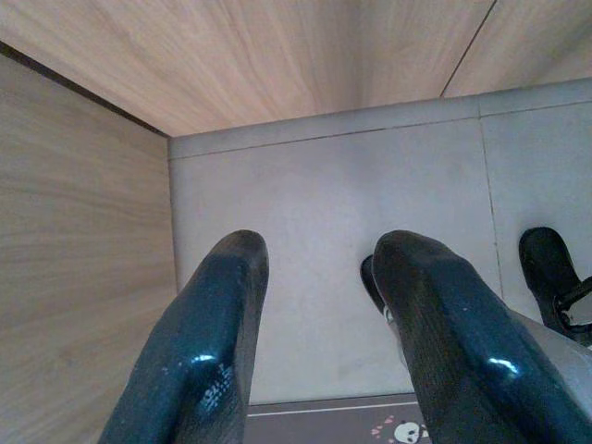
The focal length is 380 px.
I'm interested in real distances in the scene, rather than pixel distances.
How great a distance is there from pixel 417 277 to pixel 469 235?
25.28 inches

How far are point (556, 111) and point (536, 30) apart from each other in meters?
0.264

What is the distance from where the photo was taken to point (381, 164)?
0.674 meters

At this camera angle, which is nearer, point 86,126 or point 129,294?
point 86,126

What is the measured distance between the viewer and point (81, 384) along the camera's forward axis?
1.487 ft

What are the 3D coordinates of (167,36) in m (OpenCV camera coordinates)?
(-0.135, -0.187, 0.382)

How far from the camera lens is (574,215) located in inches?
24.94

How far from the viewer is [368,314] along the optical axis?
67.3 centimetres

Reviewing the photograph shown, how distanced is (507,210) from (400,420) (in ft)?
1.339

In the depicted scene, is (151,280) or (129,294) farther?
(151,280)

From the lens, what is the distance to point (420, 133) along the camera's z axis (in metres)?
0.666

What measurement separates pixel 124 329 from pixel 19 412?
0.172 m

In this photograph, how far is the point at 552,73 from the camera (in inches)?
22.32

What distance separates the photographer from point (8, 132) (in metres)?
0.382

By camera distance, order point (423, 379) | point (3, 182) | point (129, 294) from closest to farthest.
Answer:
point (423, 379) → point (3, 182) → point (129, 294)

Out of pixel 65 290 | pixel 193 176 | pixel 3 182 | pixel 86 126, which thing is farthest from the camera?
pixel 193 176

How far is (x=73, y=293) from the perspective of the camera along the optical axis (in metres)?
0.452

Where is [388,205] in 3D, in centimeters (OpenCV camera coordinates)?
(15.8, -2.5, 67.2)

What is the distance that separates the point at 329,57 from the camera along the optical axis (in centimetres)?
46.3

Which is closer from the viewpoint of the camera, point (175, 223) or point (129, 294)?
point (129, 294)

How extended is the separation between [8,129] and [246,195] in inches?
15.12

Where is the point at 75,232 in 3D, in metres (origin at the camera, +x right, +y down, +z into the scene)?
(-0.278, 0.016, 0.462)

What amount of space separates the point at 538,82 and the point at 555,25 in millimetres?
190
